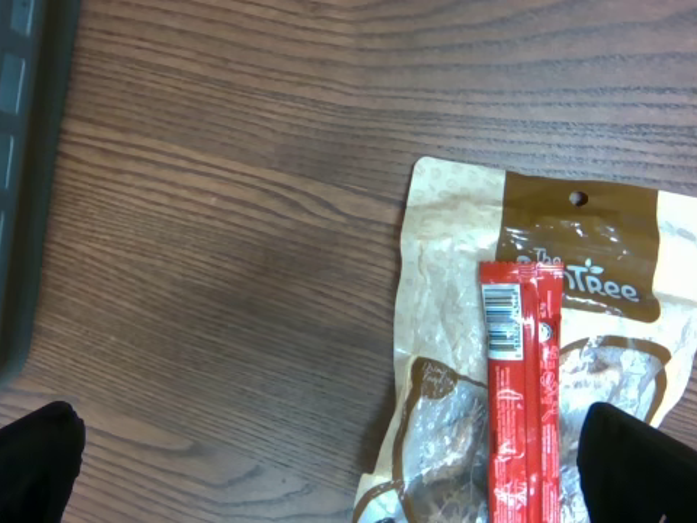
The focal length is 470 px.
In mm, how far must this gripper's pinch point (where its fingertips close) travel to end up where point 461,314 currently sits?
138

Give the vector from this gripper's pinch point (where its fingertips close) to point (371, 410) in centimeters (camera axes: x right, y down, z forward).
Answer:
(1.8, 4.6, 16.0)

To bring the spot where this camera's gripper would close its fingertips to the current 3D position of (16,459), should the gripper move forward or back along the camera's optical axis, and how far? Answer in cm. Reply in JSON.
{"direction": "back", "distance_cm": 2.0}

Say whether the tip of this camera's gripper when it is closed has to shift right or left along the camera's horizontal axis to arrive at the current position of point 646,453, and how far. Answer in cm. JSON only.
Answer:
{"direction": "right", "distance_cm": 5.0}

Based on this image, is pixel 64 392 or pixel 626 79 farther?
pixel 64 392

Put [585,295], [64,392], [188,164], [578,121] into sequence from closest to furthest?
[585,295] < [578,121] < [188,164] < [64,392]

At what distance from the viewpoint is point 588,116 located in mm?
231

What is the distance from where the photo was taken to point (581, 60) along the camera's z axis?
0.230 meters

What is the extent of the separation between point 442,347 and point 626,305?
8.1 centimetres

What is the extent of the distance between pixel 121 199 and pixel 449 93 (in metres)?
0.188

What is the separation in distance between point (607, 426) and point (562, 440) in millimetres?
157

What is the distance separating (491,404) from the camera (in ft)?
0.696

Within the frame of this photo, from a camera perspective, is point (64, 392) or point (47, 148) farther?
point (64, 392)

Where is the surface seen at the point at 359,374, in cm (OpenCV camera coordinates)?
(0.5, 6.0, 25.4)

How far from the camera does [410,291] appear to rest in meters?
0.232

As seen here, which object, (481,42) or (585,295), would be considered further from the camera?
(481,42)

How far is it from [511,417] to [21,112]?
0.268m

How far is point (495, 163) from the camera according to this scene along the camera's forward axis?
0.780 ft

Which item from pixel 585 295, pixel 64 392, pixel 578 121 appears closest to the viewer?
pixel 585 295

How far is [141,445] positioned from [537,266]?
24.1cm

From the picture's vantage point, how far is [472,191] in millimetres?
232

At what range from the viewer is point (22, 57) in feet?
0.689

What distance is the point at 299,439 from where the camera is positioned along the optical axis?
0.261m

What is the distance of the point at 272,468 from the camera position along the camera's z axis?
0.265 meters

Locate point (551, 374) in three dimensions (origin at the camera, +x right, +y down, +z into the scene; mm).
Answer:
(87, 48, 207)

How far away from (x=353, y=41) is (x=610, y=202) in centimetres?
14.8

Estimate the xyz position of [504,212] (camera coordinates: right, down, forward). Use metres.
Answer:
(0.072, -0.023, 0.224)
